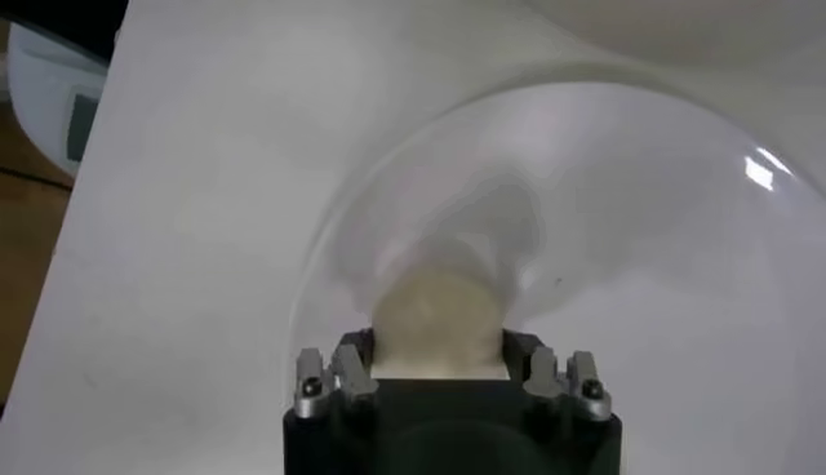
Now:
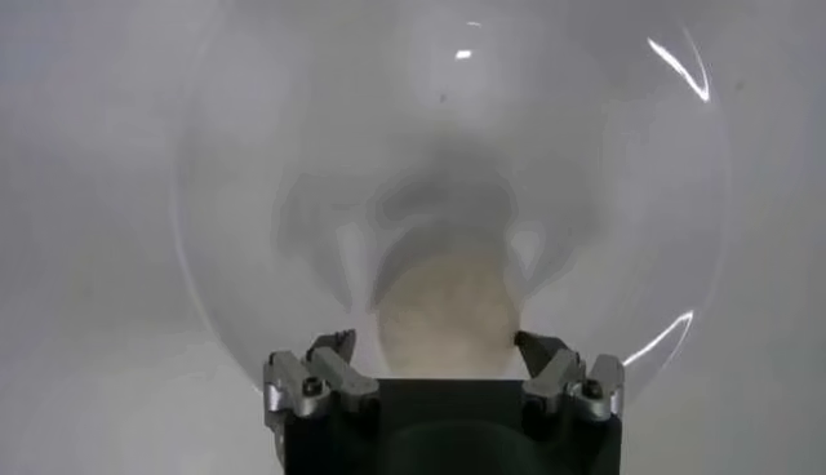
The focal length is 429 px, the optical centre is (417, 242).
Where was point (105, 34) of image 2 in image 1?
[240, 179]
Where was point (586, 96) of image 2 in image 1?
[717, 290]
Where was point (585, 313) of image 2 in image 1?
out of view
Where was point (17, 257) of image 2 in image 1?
[130, 376]
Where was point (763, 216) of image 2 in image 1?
out of view
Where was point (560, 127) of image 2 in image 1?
[683, 321]
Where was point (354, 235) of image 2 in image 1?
hidden
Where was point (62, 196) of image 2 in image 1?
[177, 325]
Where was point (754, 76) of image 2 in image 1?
out of view
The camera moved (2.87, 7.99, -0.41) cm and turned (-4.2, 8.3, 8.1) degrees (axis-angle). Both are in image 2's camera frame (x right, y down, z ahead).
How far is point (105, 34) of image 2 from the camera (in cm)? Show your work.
In image 1: (240, 179)
Lens distortion: small
Corrected for the turn = (240, 179) rotated by (4.2, -8.3, -8.1) degrees = (149, 173)
Disparity in y = 173 - 34 = 139 px
Pixels from centre = 173 - 242 = -69 px
Depth = (focal length · move down - pixels from centre · move ahead) / disparity = (429 · 7.99 - (-69) · (-0.41)) / 139 = (3427.71 - 28.29) / 139 = 3399.42 / 139 = 24.5 cm
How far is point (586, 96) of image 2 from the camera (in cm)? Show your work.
In image 1: (717, 290)
Lens distortion: small
Corrected for the turn = (717, 290) rotated by (4.2, -8.3, -8.1) degrees = (633, 221)
Disparity in y = 221 - 96 = 125 px
Pixels from centre = 221 - 242 = -21 px
Depth = (focal length · move down - pixels from centre · move ahead) / disparity = (429 · 7.99 - (-21) · (-0.41)) / 125 = (3427.71 - 8.61) / 125 = 3419.1 / 125 = 27.4 cm
